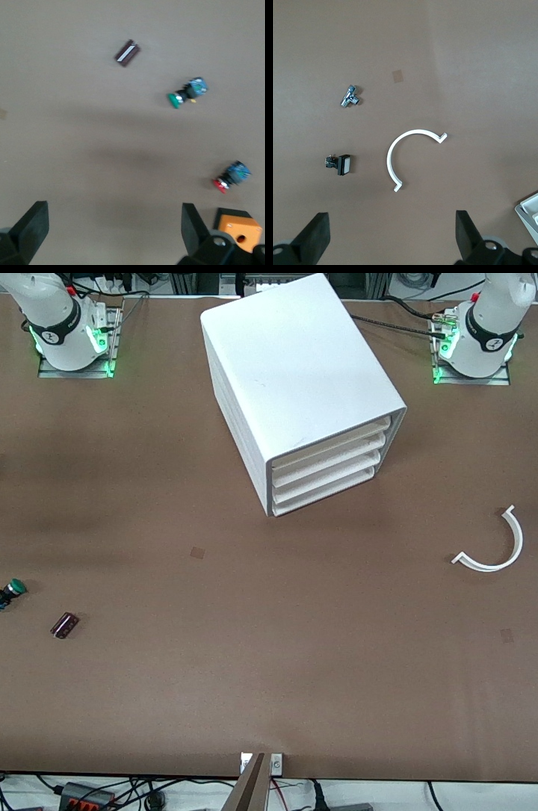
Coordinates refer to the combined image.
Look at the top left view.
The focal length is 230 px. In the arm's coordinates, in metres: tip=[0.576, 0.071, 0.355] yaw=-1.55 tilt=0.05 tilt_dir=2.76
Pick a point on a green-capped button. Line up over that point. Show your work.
Green-capped button: pixel (188, 93)
Going straight down, the gripper lands at: (128, 125)
Offset right in the image ≈ 0.125 m
Offset up in the image ≈ 0.070 m
Image right, in the arm's axes = (cos(yaw), sin(yaw)) = (cos(-1.55), sin(-1.55)) = (0.021, -1.000)
Image up, in the arm's axes = (-sin(yaw), cos(yaw)) = (1.000, 0.021)
Move = offset right * image right + offset up * image up = 0.125 * (0.021, -1.000) + 0.070 * (1.000, 0.021) = (0.073, -0.124) m
New position = tip + move = (0.576, 0.071) + (0.073, -0.124) = (0.649, -0.053) m
Distance to move = sqrt(0.073^2 + (-0.124)^2) = 0.144 m
Already lined up (within 0.02 m)? 0.144 >= 0.02, so no
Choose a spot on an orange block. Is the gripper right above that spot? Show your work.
Orange block: pixel (239, 230)
Going straight down, the gripper lands at: (128, 125)
Offset right in the image ≈ 0.242 m
Offset up in the image ≈ -0.227 m
Image right, in the arm's axes = (cos(yaw), sin(yaw)) = (cos(-1.55), sin(-1.55)) = (0.021, -1.000)
Image up, in the arm's axes = (-sin(yaw), cos(yaw)) = (1.000, 0.021)
Move = offset right * image right + offset up * image up = 0.242 * (0.021, -1.000) + (-0.227) * (1.000, 0.021) = (-0.222, -0.247) m
New position = tip + move = (0.576, 0.071) + (-0.222, -0.247) = (0.354, -0.176) m
Distance to move = sqrt((-0.222)^2 + (-0.247)^2) = 0.332 m
Lined up (within 0.02 m)? 0.332 >= 0.02, so no
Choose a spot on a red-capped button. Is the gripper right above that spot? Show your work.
Red-capped button: pixel (231, 177)
Going straight down, the gripper lands at: (128, 125)
Offset right in the image ≈ 0.232 m
Offset up in the image ≈ -0.117 m
Image right, in the arm's axes = (cos(yaw), sin(yaw)) = (cos(-1.55), sin(-1.55)) = (0.021, -1.000)
Image up, in the arm's axes = (-sin(yaw), cos(yaw)) = (1.000, 0.021)
Move = offset right * image right + offset up * image up = 0.232 * (0.021, -1.000) + (-0.117) * (1.000, 0.021) = (-0.112, -0.234) m
New position = tip + move = (0.576, 0.071) + (-0.112, -0.234) = (0.464, -0.163) m
Distance to move = sqrt((-0.112)^2 + (-0.234)^2) = 0.259 m
Lined up (within 0.02 m)? 0.259 >= 0.02, so no
